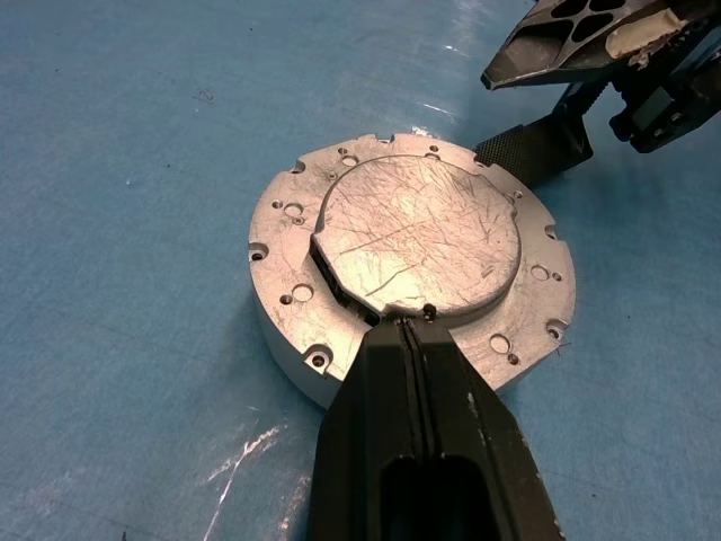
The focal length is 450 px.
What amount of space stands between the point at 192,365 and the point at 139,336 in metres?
0.020

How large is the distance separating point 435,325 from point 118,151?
14.7 cm

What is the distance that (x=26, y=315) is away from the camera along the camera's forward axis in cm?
13.3

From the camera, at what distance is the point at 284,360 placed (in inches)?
4.26

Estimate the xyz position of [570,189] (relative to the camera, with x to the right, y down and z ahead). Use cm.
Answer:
(9.4, -3.8, 20.0)

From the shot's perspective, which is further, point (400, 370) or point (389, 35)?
point (389, 35)

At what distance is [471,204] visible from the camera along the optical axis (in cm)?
12.3

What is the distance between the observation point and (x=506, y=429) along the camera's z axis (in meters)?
0.064

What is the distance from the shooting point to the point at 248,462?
12.1 centimetres

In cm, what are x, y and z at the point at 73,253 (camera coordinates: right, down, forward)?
(-9.6, -0.7, 14.6)

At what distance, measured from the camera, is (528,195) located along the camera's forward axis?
0.440 ft

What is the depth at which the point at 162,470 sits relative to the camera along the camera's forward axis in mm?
117

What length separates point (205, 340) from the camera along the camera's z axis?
13.6 centimetres

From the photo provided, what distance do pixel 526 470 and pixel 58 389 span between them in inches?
4.94

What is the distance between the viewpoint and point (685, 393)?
0.503ft

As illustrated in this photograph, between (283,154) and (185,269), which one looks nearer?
(185,269)

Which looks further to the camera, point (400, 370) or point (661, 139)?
point (661, 139)

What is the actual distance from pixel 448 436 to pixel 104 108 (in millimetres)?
193

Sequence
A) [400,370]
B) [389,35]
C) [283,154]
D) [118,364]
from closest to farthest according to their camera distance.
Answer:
[400,370] → [118,364] → [283,154] → [389,35]

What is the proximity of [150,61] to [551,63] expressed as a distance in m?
0.174

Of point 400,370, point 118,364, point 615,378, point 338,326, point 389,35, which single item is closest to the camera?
point 400,370

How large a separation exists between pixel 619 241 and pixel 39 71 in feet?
0.845

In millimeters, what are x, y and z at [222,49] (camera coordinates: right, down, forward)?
(-68, -111, 215)
